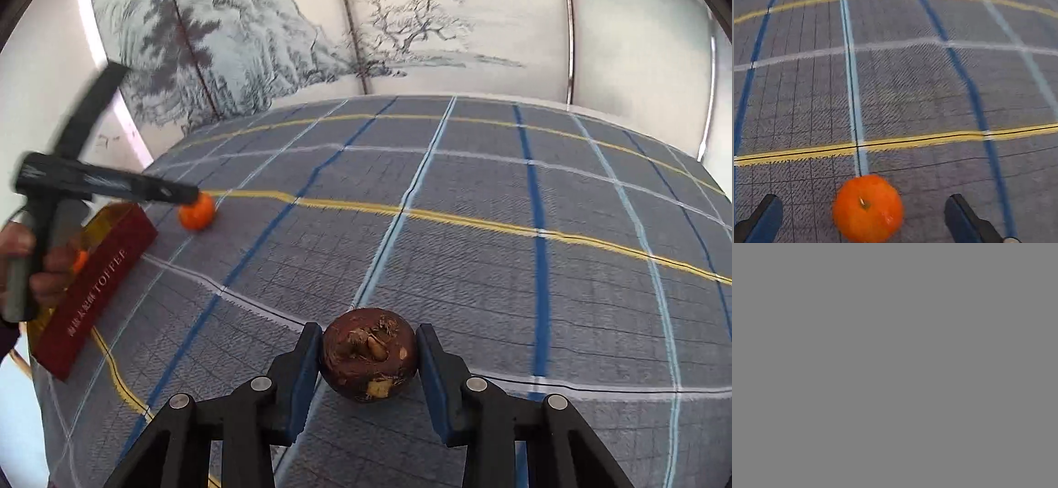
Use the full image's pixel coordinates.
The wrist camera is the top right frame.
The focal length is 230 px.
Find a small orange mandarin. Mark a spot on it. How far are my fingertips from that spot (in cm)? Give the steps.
Where the fingertips would meet: at (864, 195), depth ~ 13.1 cm
Small orange mandarin: at (867, 209), depth ~ 11.8 cm
Ahead = object depth - fingertip depth = 11.8 - 13.1 = -1.3 cm
Right of the fingertips ~ 0.2 cm
Down from the fingertips ~ 0.5 cm
Straight-line distance = sqrt(ahead**2 + right**2 + down**2) = sqrt((-1.3)**2 + 0.2**2 + 0.5**2) = 1.4 cm
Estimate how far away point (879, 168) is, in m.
0.161
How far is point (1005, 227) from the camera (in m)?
0.135
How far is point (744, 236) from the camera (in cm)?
7.3
